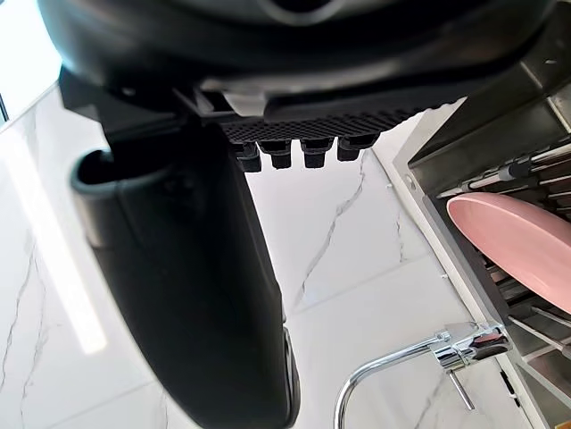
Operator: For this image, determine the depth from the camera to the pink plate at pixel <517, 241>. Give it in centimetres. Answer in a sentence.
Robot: From the viewpoint of this photo, the pink plate at pixel <517, 241> is 29.8 cm away.
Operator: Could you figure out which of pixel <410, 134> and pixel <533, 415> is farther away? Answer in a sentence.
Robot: From the camera's viewpoint, the farther of pixel <410, 134> and pixel <533, 415> is pixel <533, 415>.
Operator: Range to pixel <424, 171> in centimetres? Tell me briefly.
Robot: The camera depth at pixel <424, 171> is 37.2 cm.
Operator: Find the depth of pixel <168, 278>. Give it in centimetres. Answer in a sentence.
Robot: Relative to the camera, pixel <168, 278> sits at a depth of 5.2 cm.
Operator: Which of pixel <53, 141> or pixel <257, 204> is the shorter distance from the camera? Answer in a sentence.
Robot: Looking at pixel <53, 141> and pixel <257, 204>, what sits nearer the lens is pixel <257, 204>.
